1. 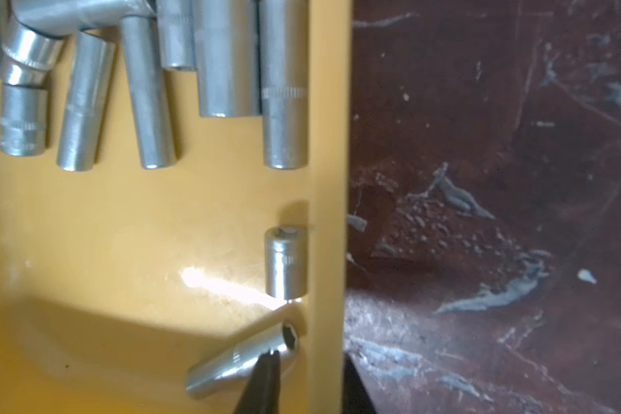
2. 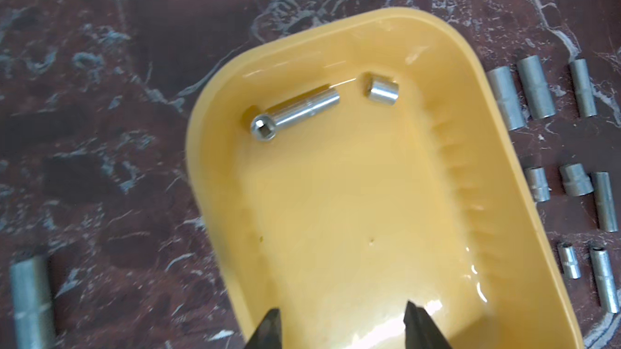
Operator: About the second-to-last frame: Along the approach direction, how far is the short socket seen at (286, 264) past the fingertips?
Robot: 25 mm forward.
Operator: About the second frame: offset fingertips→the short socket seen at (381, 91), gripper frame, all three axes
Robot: 26 mm to the right, 20 mm up and 149 mm forward to get there.
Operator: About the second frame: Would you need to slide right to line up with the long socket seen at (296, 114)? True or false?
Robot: false
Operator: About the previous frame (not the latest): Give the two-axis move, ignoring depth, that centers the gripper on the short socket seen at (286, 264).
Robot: 7 mm to the left and 14 mm up, roughly.
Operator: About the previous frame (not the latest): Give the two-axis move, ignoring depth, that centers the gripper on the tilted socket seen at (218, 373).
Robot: I'd say 33 mm to the left and 32 mm down.
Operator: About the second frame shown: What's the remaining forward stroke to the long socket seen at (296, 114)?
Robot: Around 133 mm forward.
